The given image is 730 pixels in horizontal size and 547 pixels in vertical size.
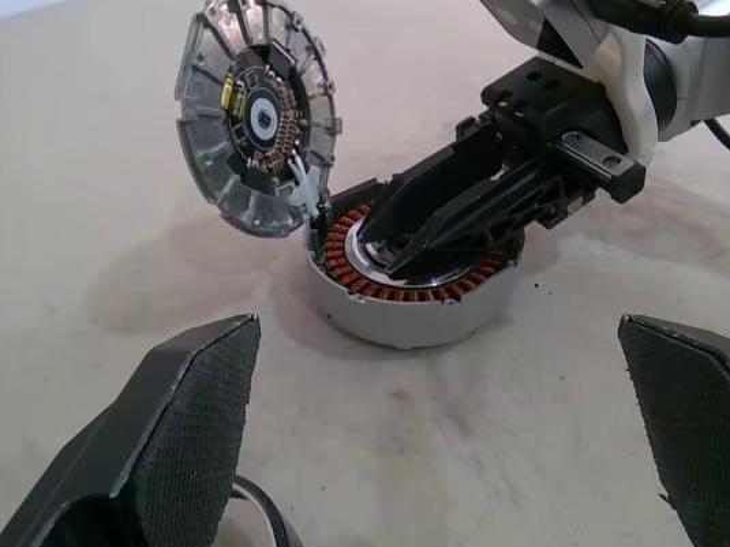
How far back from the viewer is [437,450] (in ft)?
0.488

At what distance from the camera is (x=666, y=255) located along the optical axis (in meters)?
0.209

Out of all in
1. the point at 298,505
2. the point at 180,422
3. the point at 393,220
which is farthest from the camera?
the point at 393,220

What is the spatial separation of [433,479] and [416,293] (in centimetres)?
5.5

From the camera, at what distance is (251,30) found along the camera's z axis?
0.148 meters

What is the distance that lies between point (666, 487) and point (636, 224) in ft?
0.555

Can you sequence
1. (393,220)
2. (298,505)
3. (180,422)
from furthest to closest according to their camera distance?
1. (393,220)
2. (298,505)
3. (180,422)

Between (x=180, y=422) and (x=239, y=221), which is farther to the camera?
(x=239, y=221)

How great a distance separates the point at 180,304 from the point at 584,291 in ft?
0.485

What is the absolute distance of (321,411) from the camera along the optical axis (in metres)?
0.161

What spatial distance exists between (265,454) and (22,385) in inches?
3.30

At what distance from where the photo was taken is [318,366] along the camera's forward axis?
17.4 centimetres

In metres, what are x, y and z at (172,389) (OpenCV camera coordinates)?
(-0.024, 0.014, 0.067)

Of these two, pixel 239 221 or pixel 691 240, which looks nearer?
pixel 239 221

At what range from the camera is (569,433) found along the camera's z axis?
149mm

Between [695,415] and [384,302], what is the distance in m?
0.099

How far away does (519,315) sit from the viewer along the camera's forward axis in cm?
18.5

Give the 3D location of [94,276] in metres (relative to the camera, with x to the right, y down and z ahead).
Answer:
(-0.104, 0.001, 0.209)

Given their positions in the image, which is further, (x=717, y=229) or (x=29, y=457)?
(x=717, y=229)

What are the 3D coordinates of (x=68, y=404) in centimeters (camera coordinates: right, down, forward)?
(-9.0, 4.0, 16.4)

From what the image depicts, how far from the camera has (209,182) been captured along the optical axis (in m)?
0.140

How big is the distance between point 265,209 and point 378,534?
3.75 inches

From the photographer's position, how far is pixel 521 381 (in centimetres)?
16.5
